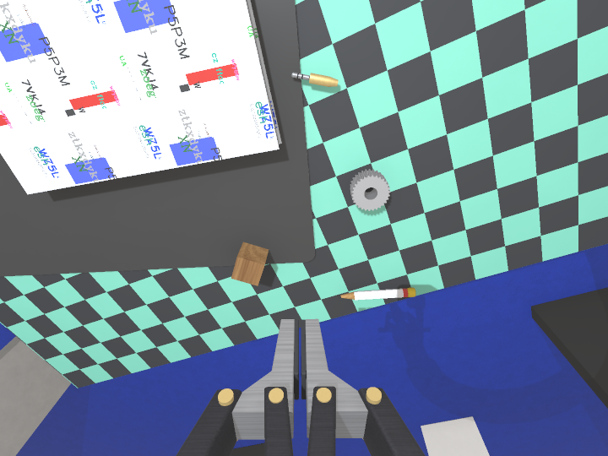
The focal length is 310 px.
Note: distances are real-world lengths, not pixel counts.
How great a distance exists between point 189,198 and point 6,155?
0.150m

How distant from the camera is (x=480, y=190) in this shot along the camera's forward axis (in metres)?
0.282

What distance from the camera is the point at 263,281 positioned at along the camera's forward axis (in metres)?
0.343

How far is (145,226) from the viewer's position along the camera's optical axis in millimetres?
312

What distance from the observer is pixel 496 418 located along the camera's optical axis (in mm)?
1978

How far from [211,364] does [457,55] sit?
6.506ft

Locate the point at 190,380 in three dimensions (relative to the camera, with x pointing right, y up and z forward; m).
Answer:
(-0.711, -0.954, 1.921)

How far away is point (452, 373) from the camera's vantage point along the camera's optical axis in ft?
5.872

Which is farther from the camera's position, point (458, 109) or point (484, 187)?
point (484, 187)

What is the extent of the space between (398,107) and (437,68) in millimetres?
38

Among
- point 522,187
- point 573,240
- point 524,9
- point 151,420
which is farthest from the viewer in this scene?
point 151,420

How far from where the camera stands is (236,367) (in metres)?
1.845

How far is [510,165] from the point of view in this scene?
0.884ft

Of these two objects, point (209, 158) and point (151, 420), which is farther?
point (151, 420)

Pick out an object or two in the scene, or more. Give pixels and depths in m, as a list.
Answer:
- block [250,263]: 0.295 m
- gear [372,196]: 0.276 m
- book [128,88]: 0.230 m
- plug [317,79]: 0.234 m
- pencil [380,294]: 0.334 m

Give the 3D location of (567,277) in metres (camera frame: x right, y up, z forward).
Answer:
(1.231, -0.231, 1.435)

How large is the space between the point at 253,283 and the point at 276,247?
42mm

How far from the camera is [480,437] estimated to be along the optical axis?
1.865 m
